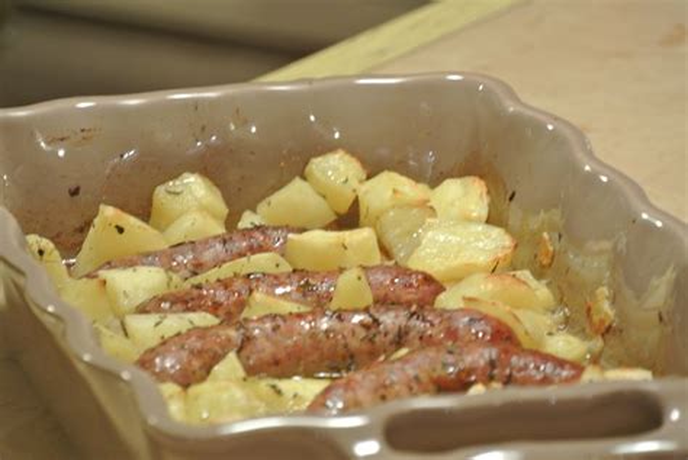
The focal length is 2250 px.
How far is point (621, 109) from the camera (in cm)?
109.0
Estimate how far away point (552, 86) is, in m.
1.125
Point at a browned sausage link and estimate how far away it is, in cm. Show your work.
Position in the image: (318, 341)
Opposite edges: (138, 362), (504, 324)
Size in pixels = √((504 - 138)² + (362 - 324)²) = 368 px
True size ≈ 12.6 cm
Depth = focal length × true size / size in pixels = 2250 × 12.6 / 368 = 77.0 cm
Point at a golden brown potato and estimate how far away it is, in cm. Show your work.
Position in the image: (502, 290)
Opposite edges: (443, 292), (550, 292)
Size in pixels = 550 - 443 = 107 px
True size ≈ 4.0 cm
Depth = focal length × true size / size in pixels = 2250 × 4.0 / 107 = 84.1 cm
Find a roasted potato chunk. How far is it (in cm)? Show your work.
Position in the image: (460, 250)
Opposite edges: (411, 254), (514, 245)
Size in pixels = √((514 - 411)² + (254 - 245)²) = 103 px
True size ≈ 4.0 cm
Depth = focal length × true size / size in pixels = 2250 × 4.0 / 103 = 87.4 cm
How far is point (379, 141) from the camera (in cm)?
93.6
